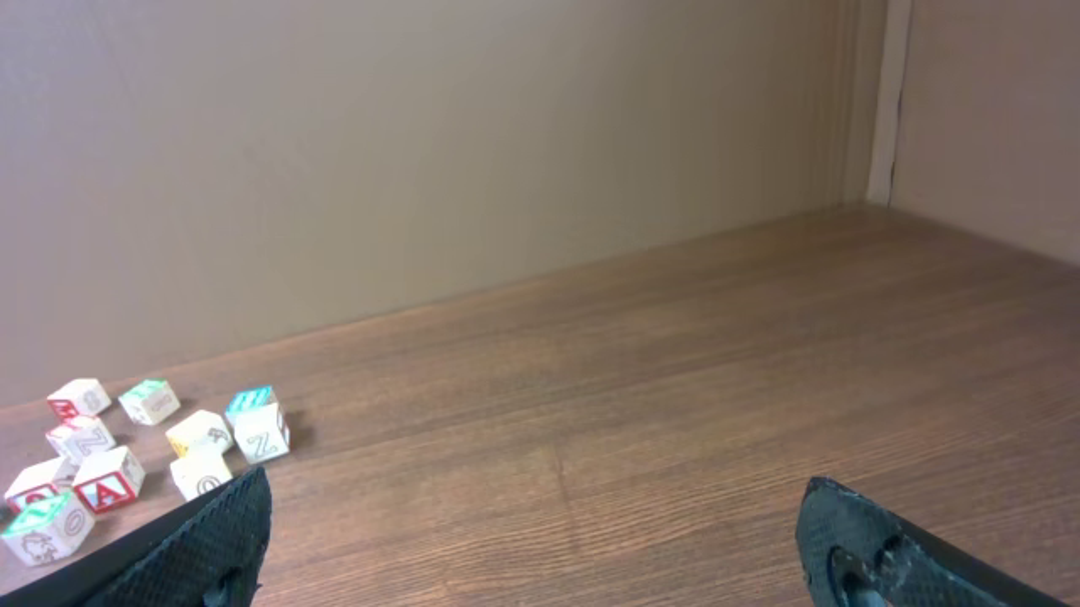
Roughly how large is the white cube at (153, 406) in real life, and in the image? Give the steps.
Real span ≈ 3.8 cm
Endpoints: (138, 384), (162, 419)
Span in pixels = √((162 - 138)² + (419 - 384)²) = 42 px
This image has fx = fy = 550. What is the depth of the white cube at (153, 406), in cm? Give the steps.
Depth = focal length · real span / span in pixels = 550 · 3.8 / 42 = 49.8 cm
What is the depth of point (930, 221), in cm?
60.6
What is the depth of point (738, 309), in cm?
50.5
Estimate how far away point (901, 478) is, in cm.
30.7
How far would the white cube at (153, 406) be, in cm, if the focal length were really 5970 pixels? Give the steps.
Depth = focal length · real span / span in pixels = 5970 · 3.8 / 42 = 540.1 cm
